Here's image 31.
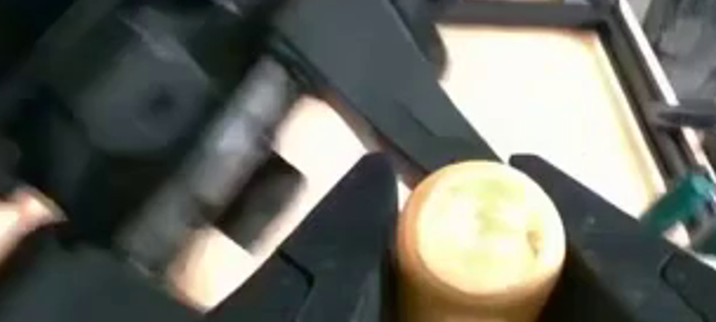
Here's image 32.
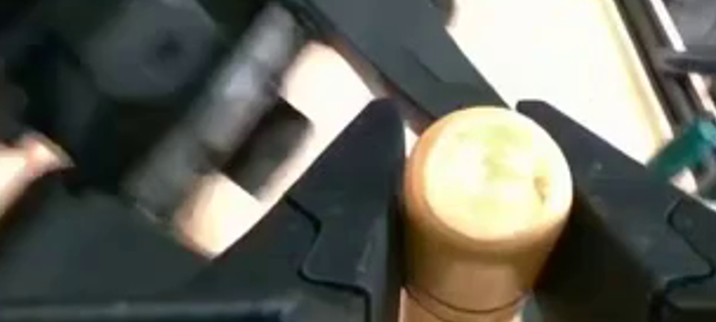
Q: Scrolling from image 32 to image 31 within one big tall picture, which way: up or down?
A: up
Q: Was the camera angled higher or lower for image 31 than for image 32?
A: higher
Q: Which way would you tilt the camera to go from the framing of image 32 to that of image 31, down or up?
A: up
